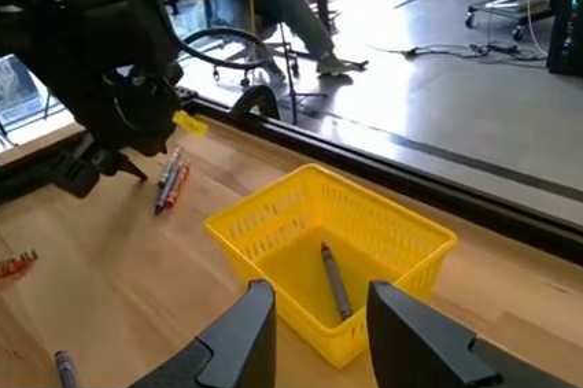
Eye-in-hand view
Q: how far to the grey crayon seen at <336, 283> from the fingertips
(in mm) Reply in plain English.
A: The grey crayon seen at <336, 283> sits 229 mm from the gripper's fingertips.
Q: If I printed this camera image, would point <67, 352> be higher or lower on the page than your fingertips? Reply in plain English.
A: Point <67, 352> is lower in the camera image.
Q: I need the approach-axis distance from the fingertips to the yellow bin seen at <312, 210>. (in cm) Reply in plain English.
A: The gripper's remaining advance to be level with the yellow bin seen at <312, 210> is 27.7 cm.
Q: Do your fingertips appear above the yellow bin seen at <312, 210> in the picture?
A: No.
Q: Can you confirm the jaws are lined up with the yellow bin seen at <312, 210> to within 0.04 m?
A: no
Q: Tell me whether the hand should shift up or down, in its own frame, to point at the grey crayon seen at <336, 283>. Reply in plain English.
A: For pointing at the grey crayon seen at <336, 283>, the required vertical shift in gripper coordinates is down.
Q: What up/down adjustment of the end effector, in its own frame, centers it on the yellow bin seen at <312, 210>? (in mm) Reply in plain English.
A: The TCP, moving up or down in the gripper's frame to center on the yellow bin seen at <312, 210>, needs to go 73 mm down.
